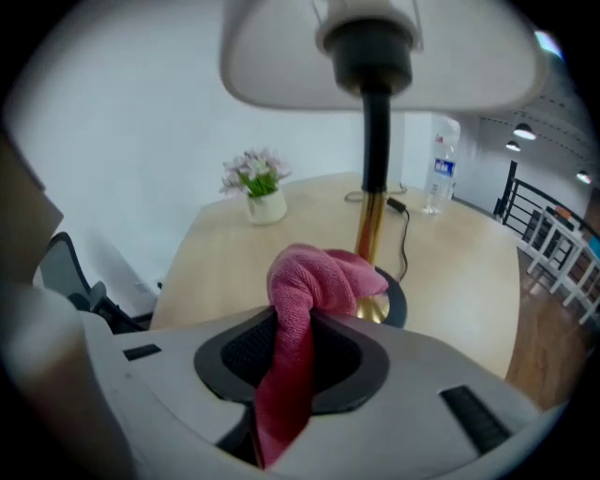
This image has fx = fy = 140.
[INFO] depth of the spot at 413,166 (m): 0.875
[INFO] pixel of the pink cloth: 314,280
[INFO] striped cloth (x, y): no striped cloth in this image
